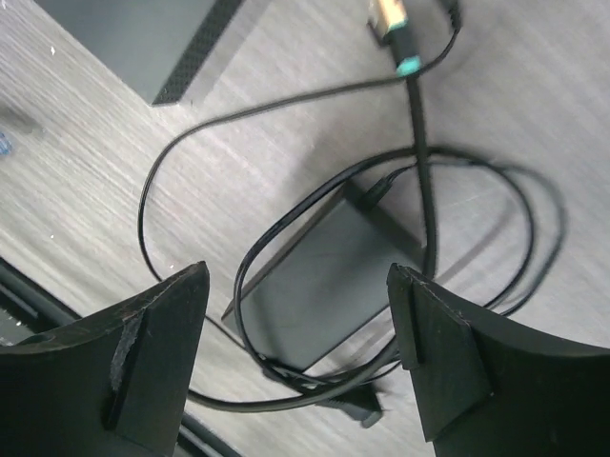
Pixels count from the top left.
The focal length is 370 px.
1. If I'm looking through this camera, how far away is the point at (529,33)?
A: 11.8 centimetres B: 16.6 centimetres
B
2. If I'm looking through this camera, how far away is the point at (110,288)?
A: 52.3 centimetres B: 27.5 centimetres C: 99.6 centimetres
B
3. If I'm looking through this camera, how far away is the point at (172,318)?
A: 21.9 centimetres B: 11.0 centimetres
B
4. If I'm looking through this camera, how far away is the point at (145,315)?
A: 13.7 centimetres B: 6.2 centimetres C: 9.2 centimetres D: 20.3 centimetres
C
